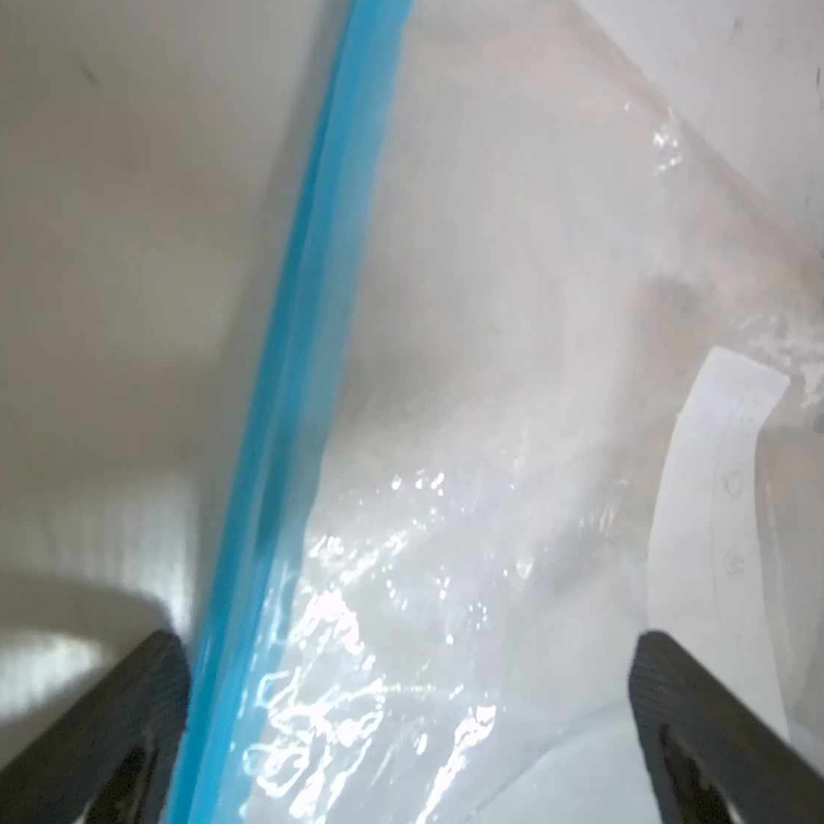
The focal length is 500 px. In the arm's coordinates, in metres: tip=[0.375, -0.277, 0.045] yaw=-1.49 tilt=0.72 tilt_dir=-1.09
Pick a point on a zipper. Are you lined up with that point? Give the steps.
Zipper: at (309, 320)
Going straight down, the gripper lands at: (326, 590)
Error right in the image ≈ -0.003 m
Error up in the image ≈ 0.059 m
Image right, in the arm's axes = (cos(yaw), sin(yaw)) = (cos(-1.49), sin(-1.49)) = (0.081, -0.997)
Image up, in the arm's axes = (-sin(yaw), cos(yaw)) = (0.997, 0.081)
Move = error right * image right + error up * image up = -0.003 * (0.081, -0.997) + 0.059 * (0.997, 0.081) = (0.059, 0.008) m
New position = tip + move = (0.375, -0.277) + (0.059, 0.008) = (0.434, -0.269) m
Length of the move = sqrt(0.059^2 + 0.008^2) = 0.060 m
Lined up (within 0.02 m)? 0.060 >= 0.02, so no
